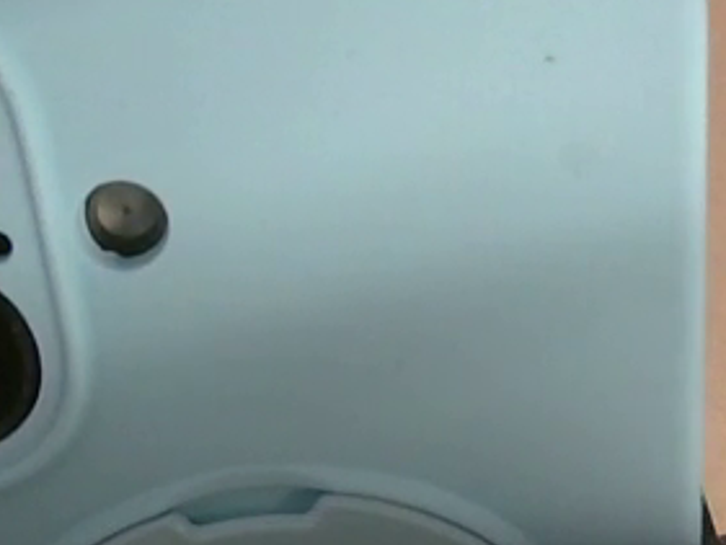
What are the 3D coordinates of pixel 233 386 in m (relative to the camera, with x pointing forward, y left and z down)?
(0.075, 0.010, 0.008)

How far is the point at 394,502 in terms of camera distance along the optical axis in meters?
0.079

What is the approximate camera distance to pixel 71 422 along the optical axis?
0.075m

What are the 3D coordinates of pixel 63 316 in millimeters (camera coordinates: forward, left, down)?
(72, 22, 3)

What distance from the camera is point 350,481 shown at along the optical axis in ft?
0.259

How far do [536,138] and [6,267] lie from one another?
0.039m

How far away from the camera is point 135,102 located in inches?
2.67

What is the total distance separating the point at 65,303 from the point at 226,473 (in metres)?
0.018

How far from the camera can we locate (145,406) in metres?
0.075

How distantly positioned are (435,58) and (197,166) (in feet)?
0.059

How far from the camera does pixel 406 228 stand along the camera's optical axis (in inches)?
2.87

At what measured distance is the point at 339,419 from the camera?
0.077 metres

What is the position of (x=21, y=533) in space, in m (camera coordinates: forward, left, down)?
(0.078, 0.027, 0.021)

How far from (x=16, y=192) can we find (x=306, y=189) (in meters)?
0.020

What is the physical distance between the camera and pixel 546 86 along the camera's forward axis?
7.1cm

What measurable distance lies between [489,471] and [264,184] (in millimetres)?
28

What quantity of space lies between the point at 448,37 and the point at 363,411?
0.093 feet

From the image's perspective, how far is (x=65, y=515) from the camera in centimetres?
7.8
